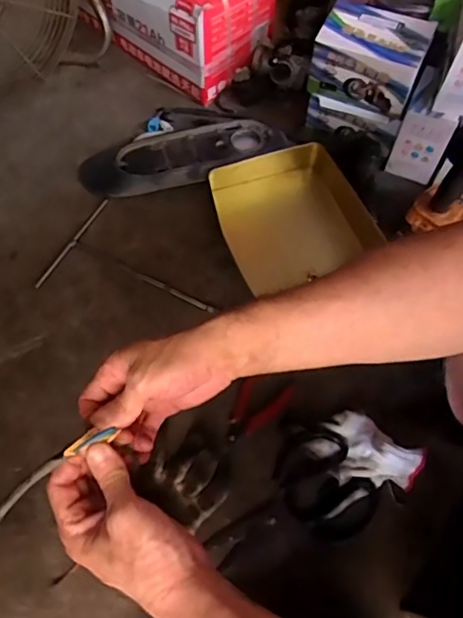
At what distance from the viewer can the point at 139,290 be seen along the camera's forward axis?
0.785 m

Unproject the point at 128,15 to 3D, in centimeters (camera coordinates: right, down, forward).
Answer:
(-20.7, -59.5, 95.6)

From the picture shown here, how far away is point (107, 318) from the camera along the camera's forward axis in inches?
30.02

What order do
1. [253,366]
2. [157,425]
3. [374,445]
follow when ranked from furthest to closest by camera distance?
1. [374,445]
2. [157,425]
3. [253,366]

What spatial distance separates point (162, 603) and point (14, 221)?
2.201ft

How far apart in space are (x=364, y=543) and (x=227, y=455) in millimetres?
179

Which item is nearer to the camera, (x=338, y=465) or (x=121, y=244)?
(x=338, y=465)

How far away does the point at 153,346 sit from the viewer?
0.405 m

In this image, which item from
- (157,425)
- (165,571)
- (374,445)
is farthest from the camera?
(374,445)

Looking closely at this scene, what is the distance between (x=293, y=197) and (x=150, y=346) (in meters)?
0.560

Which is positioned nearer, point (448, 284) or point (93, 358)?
point (448, 284)

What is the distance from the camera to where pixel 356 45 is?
76.5cm

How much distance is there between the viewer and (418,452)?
0.652 metres

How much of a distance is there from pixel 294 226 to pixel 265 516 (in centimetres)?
43.0

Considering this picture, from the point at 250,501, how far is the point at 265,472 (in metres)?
0.039

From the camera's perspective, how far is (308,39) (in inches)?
37.43

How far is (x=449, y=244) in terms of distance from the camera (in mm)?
363

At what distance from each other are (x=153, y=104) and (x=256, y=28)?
0.826 ft

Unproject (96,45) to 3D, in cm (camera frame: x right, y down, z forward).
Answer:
(-31.3, -61.4, 110.1)

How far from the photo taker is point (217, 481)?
672 millimetres

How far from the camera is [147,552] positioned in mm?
360

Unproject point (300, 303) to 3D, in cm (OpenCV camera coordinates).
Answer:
(5.1, -0.6, 39.5)

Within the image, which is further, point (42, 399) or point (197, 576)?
point (42, 399)
